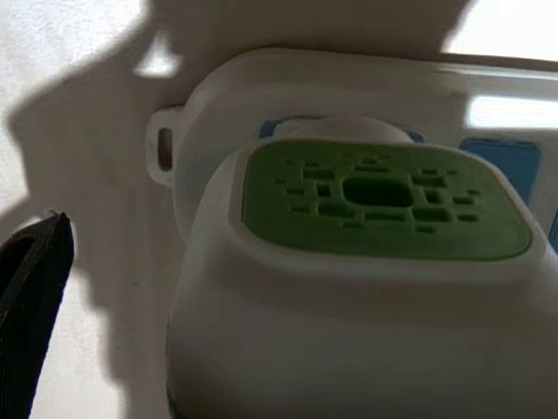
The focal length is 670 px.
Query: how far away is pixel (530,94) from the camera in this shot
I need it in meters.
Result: 0.139 meters
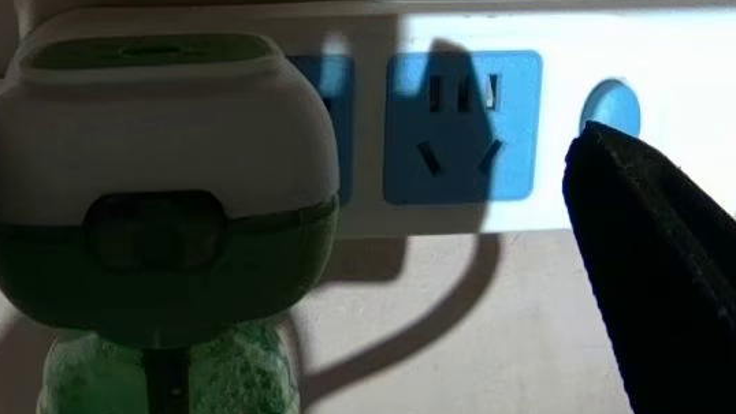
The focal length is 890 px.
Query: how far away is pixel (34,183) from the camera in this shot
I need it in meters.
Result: 0.107 meters
